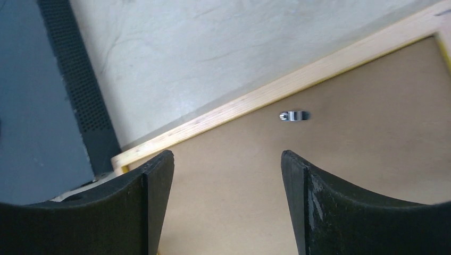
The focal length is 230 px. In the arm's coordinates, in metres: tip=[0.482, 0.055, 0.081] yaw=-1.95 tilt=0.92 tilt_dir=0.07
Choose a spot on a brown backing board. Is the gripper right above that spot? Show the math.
Brown backing board: pixel (373, 136)
Where the gripper would land: (264, 142)
Offset right in the image ≈ 0.083 m
Offset up in the image ≈ 0.010 m
Image right, in the arm's axes = (cos(yaw), sin(yaw)) = (cos(-1.95), sin(-1.95)) = (-0.370, -0.929)
Image up, in the arm's axes = (-sin(yaw), cos(yaw)) = (0.929, -0.370)
Move = offset right * image right + offset up * image up = 0.083 * (-0.370, -0.929) + 0.010 * (0.929, -0.370) = (-0.021, -0.081) m
Target = tip + move = (0.482, 0.055) + (-0.021, -0.081) = (0.461, -0.026) m
Length of the move = sqrt((-0.021)^2 + (-0.081)^2) = 0.084 m
Lined up (within 0.02 m)? 0.084 >= 0.02, so no
